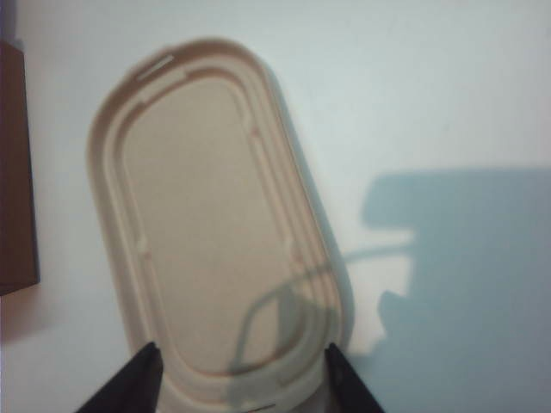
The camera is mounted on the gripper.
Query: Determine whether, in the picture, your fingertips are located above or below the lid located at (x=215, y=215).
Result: In the picture, the fingertips are below the lid located at (x=215, y=215).
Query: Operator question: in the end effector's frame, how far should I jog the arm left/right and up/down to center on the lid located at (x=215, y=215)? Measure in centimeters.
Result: The gripper should go 2.8 centimeters left and 3.3 centimeters down.
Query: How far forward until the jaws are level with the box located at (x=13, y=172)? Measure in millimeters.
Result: Looks like 176 millimeters.
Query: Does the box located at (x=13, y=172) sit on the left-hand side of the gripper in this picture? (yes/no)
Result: Yes
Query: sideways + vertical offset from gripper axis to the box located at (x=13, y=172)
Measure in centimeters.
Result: In the end effector's frame, pointing the fingers straight at the box located at (x=13, y=172) calls for a shift of 17.8 centimeters left and 4.0 centimeters down.
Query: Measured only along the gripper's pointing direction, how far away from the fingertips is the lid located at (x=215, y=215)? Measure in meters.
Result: About 0.113 meters along the axis.
